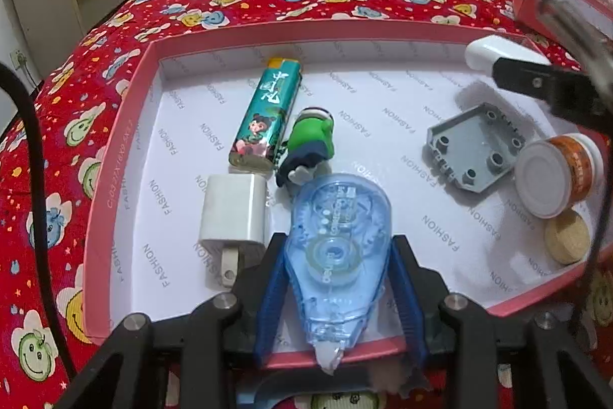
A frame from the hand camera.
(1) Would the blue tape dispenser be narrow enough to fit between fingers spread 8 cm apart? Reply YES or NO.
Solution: YES
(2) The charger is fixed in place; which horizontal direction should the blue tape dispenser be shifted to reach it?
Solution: left
